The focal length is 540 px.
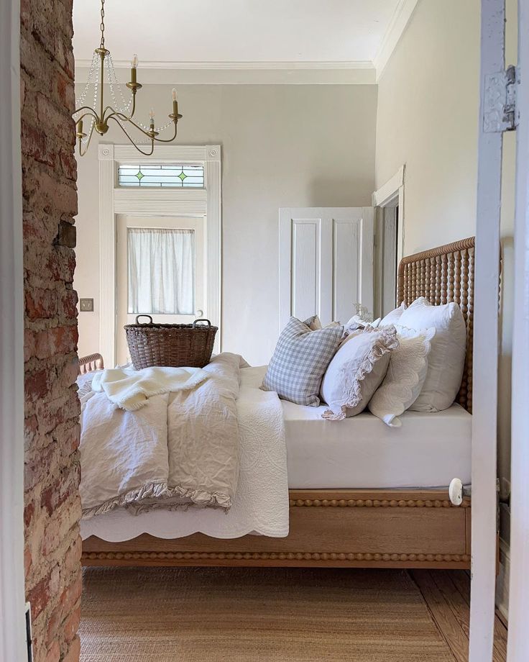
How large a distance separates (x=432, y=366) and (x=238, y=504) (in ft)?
3.07

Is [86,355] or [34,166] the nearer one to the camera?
[34,166]

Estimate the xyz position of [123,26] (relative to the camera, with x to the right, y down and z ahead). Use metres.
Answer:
(-1.06, -2.27, 4.05)

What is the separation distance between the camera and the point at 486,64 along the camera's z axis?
3.32 ft

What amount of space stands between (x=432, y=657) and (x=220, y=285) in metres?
3.66

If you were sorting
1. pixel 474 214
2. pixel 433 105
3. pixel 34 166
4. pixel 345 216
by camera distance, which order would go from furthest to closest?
1. pixel 345 216
2. pixel 433 105
3. pixel 474 214
4. pixel 34 166

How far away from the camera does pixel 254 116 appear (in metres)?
4.86

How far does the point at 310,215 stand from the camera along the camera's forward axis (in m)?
4.67

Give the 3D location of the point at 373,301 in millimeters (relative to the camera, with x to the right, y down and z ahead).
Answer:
(960, -263, 4773)

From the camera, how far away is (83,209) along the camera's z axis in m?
4.91

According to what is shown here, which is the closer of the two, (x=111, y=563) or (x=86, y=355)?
(x=111, y=563)

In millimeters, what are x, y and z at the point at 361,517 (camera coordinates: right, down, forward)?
(361, 688, 2006)

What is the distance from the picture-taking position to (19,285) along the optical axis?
781 mm

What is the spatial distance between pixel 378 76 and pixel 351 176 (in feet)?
2.87

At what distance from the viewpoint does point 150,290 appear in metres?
5.03

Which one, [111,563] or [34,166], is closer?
[34,166]

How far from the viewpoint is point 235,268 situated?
495 centimetres

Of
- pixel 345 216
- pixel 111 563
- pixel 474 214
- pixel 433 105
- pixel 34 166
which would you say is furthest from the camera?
pixel 345 216

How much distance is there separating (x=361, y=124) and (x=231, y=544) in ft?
13.1

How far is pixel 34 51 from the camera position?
0.90 meters

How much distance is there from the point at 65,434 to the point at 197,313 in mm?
3993

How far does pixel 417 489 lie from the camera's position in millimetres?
2021

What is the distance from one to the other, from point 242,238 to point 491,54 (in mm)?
3971
